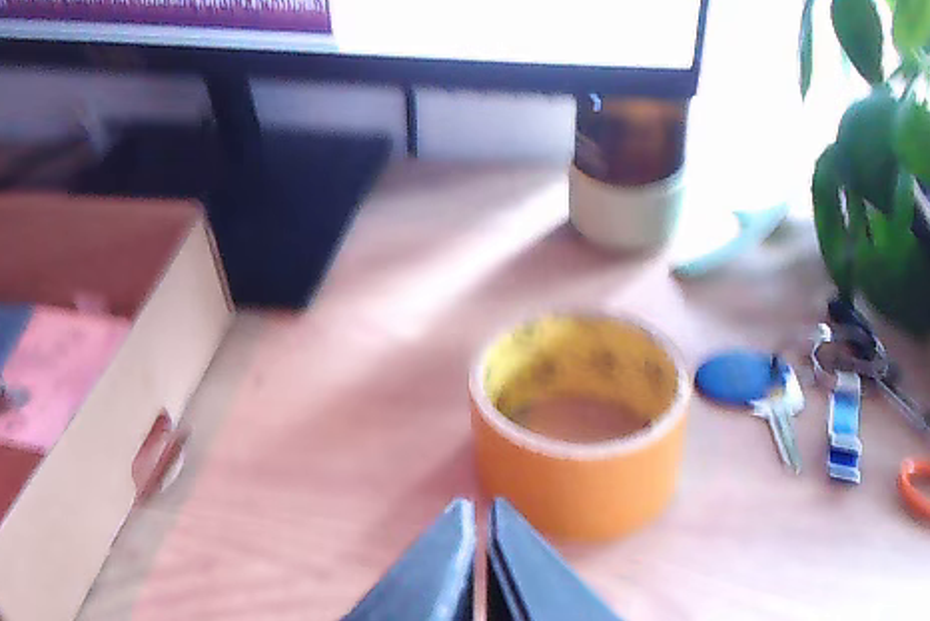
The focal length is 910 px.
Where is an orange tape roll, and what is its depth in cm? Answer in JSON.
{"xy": [591, 472], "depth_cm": 33.9}
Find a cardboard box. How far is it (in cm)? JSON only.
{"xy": [32, 522], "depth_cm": 31.3}
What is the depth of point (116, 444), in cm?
36.1
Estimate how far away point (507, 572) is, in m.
0.11
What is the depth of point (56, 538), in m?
0.33
